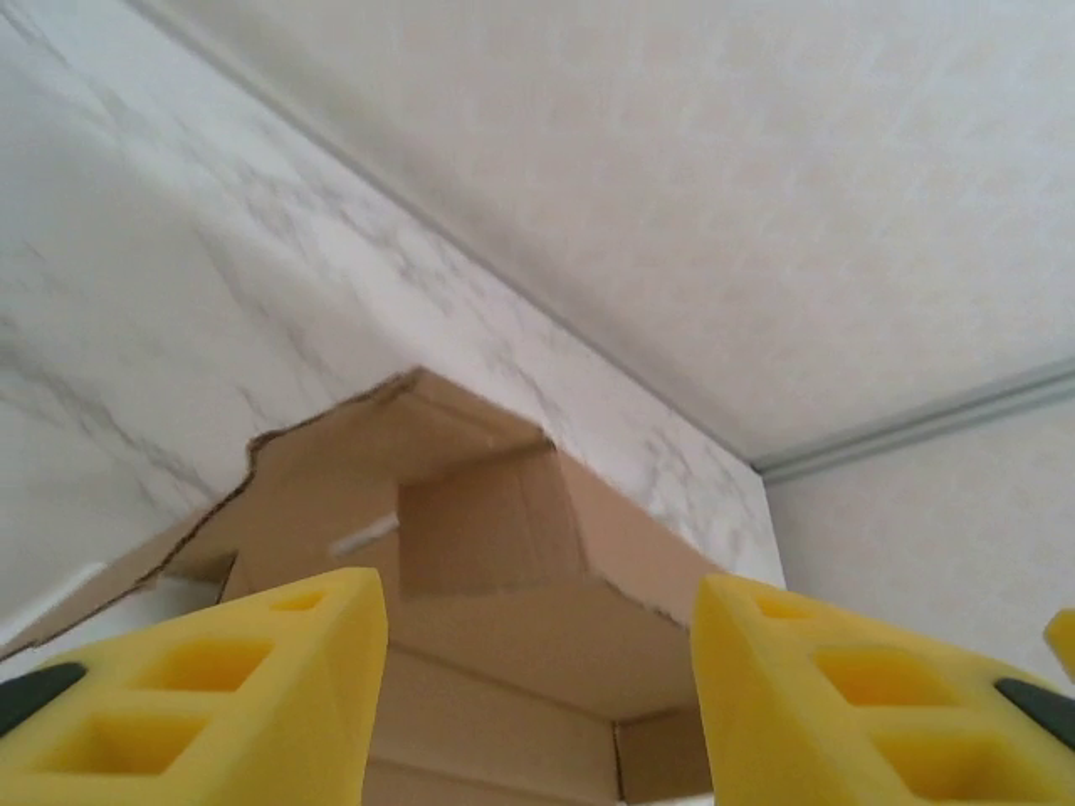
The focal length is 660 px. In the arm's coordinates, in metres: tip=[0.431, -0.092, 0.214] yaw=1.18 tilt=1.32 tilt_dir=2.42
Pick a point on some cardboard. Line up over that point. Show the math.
Cardboard: pixel (506, 573)
Going straight down, the gripper lands at: (21, 743)
Gap right in the picture ≈ 0.062 m
Gap up in the picture ≈ 0.041 m
Picture right, in the arm's axes = (cos(yaw), sin(yaw)) = (cos(1.18), sin(1.18)) = (0.381, 0.925)
Picture up, in the arm's axes = (-sin(yaw), cos(yaw)) = (-0.925, 0.381)
Move = gap right × picture right + gap up × picture up = 0.062 × (0.381, 0.925) + 0.041 × (-0.925, 0.381) = (-0.014, 0.073) m
New position = tip + move = (0.431, -0.092) + (-0.014, 0.073) = (0.417, -0.019) m
Length of the move = √((-0.014)² + 0.073²) = 0.074 m
Lined up before moving (within 0.02 m)? 0.074 ≥ 0.02, so no
